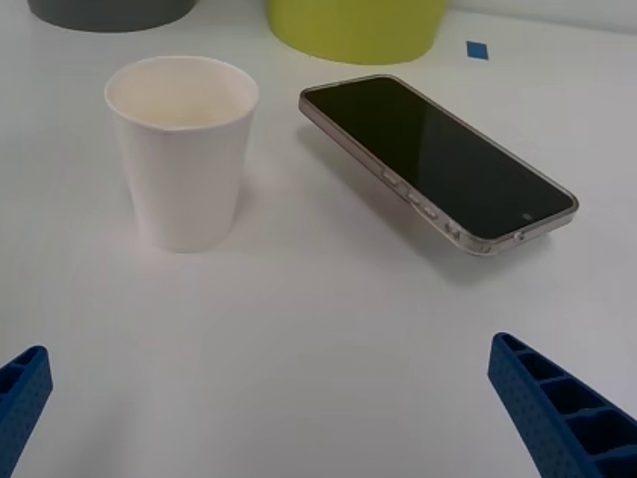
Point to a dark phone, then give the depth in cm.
(437, 157), 33.3 cm
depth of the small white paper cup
26.1 cm or so.
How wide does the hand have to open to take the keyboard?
The camera can't see the keyboard from here.
